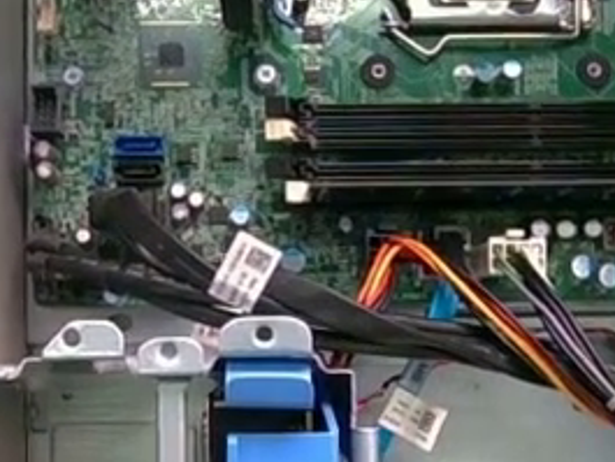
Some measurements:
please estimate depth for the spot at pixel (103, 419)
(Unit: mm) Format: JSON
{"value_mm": 315}
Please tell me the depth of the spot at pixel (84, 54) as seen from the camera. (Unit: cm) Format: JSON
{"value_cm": 31.8}
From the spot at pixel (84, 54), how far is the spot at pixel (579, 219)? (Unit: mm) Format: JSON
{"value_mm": 177}
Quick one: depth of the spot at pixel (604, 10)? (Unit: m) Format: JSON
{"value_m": 0.333}
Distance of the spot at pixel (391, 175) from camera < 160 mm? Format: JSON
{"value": false}
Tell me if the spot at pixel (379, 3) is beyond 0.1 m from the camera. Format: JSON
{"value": true}
